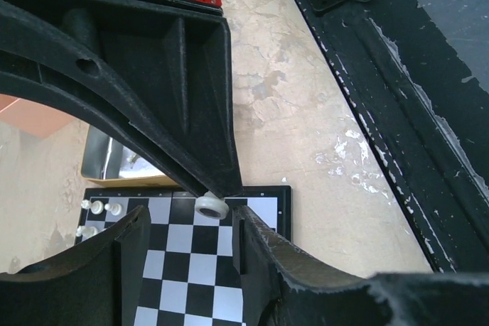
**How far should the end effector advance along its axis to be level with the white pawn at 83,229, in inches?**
It's 4.5 inches.

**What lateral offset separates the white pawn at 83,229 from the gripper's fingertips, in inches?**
Roughly 5.9 inches to the left.

